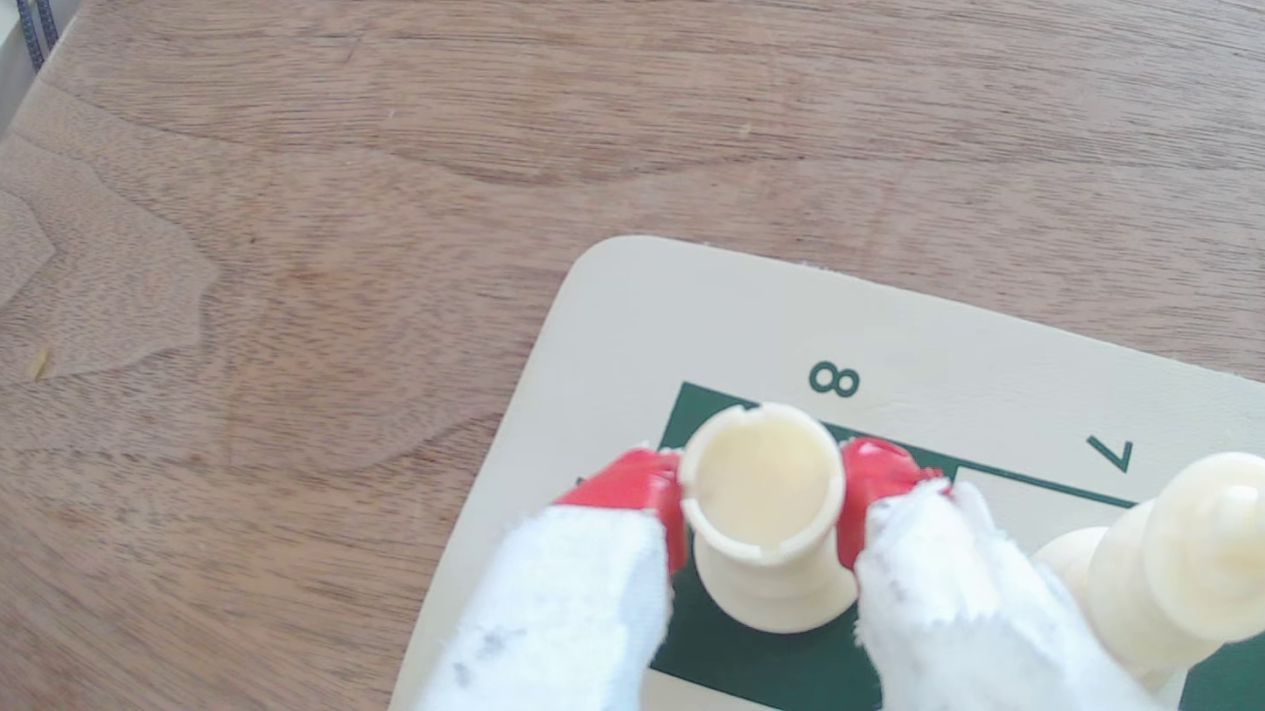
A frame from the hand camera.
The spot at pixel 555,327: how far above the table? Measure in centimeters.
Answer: 0.0
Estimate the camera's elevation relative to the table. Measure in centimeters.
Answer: 13.4
